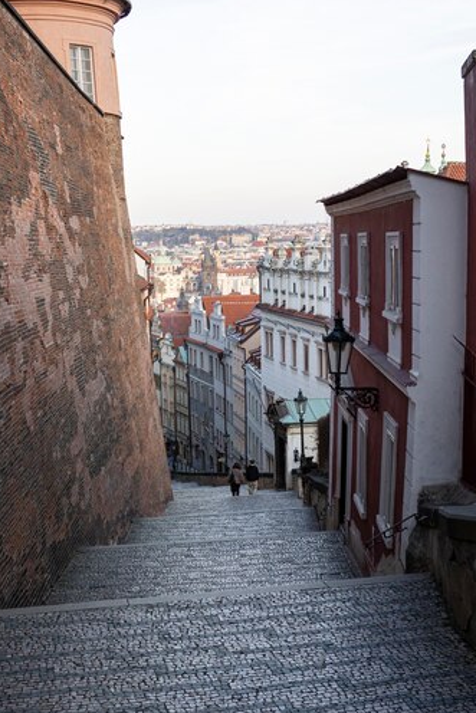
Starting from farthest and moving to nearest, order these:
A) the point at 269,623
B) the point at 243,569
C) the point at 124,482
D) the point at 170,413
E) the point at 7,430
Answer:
the point at 170,413
the point at 124,482
the point at 243,569
the point at 7,430
the point at 269,623

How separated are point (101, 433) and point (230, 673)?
8.68 meters

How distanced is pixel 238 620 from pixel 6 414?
125 inches

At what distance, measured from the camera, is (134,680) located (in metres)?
5.81

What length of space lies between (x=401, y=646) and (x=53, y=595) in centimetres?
431

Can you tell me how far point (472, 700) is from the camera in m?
5.45

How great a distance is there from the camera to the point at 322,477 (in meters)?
17.1

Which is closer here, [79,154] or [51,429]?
[51,429]

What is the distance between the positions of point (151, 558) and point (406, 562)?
3.71m

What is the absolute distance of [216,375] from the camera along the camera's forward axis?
58.6m

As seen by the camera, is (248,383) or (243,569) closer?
(243,569)

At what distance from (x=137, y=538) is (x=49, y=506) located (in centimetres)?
510

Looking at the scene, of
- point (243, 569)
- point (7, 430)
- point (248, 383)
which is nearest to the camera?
point (7, 430)

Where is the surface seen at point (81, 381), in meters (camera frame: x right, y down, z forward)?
(-2.18, 0.35, 13.32)

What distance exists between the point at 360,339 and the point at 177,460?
5660cm

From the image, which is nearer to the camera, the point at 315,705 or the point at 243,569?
the point at 315,705

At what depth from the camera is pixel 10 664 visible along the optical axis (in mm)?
6005

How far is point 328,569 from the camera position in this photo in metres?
11.0

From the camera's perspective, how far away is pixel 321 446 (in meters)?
23.6

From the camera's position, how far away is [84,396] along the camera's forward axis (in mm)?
13317

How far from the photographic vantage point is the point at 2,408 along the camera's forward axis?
28.8 feet

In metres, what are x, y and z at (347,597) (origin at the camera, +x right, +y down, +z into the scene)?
(0.85, 1.88, 7.50)

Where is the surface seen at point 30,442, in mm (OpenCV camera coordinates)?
(-2112, 873, 9751)
